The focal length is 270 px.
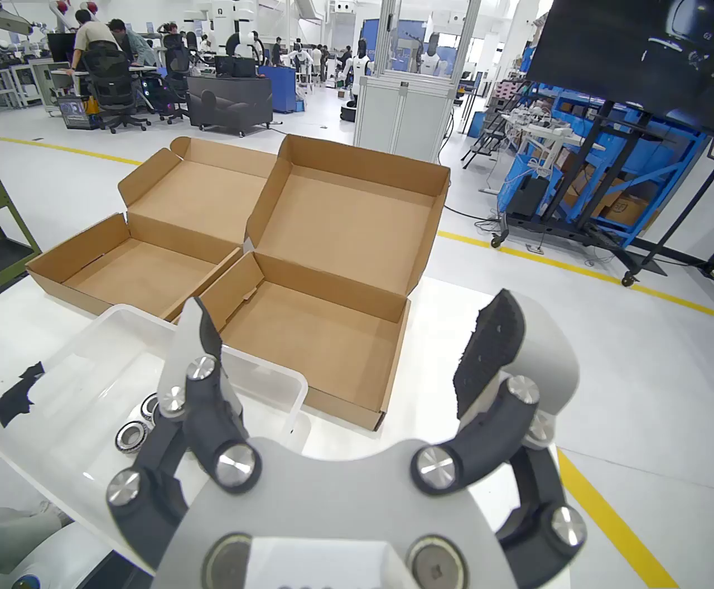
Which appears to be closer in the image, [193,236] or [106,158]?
[193,236]

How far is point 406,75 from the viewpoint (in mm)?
1969

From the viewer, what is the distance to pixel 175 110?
10.134 ft

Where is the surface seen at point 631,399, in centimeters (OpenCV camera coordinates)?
(119.0, 49.6, 100.0)

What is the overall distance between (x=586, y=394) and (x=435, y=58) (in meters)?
2.452

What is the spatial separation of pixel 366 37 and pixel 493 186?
2550 mm

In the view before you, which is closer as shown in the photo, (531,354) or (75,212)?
(531,354)

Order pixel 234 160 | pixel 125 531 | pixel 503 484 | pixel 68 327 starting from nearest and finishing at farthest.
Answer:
1. pixel 125 531
2. pixel 503 484
3. pixel 68 327
4. pixel 234 160

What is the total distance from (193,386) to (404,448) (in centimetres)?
6.2

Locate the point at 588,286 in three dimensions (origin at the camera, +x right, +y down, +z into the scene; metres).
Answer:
(1.450, 0.033, 1.512)

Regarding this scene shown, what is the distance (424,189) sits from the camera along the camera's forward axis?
487 mm

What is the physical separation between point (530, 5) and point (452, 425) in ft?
18.523

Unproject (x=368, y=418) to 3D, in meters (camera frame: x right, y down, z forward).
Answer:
(0.025, 0.171, 0.331)

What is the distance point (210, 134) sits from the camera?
284.8 cm

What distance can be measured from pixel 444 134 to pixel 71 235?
2518 mm

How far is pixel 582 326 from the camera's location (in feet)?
4.184

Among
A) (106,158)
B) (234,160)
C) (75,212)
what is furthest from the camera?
(106,158)

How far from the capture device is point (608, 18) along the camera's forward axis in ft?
3.431

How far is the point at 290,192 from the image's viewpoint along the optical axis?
529 mm

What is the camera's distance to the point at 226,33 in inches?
96.12

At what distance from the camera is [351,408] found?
0.329 metres

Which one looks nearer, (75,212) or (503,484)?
(503,484)

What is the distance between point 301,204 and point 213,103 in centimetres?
297.0
